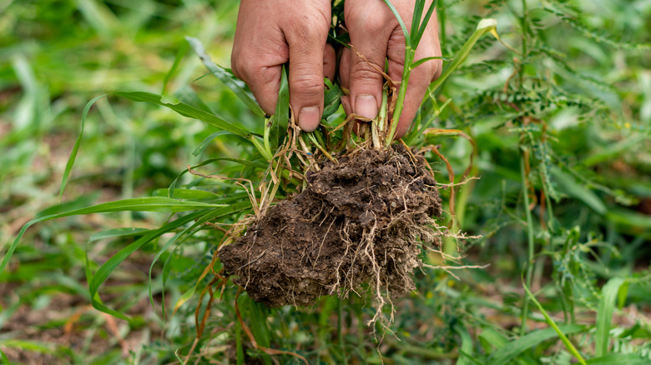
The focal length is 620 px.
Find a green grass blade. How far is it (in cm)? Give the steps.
Pixel: (184, 110)
Edge pixels: (113, 93), (250, 133)
Span in pixels = √((250 − 113)² + (133 − 93)²) = 143 px
Physical span ≈ 9.5 cm
Depth = focal length × physical span ÷ span in pixels = 620 × 9.5 ÷ 143 = 41.2 cm
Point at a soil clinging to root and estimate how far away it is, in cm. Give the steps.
Pixel: (340, 232)
Edge pixels: (235, 282), (436, 187)
Span in pixels = √((436 − 235)² + (282 − 187)²) = 222 px
Physical span ≈ 14.0 cm
Depth = focal length × physical span ÷ span in pixels = 620 × 14.0 ÷ 222 = 39.1 cm
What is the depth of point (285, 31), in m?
0.403
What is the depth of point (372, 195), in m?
0.388
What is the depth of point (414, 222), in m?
0.393
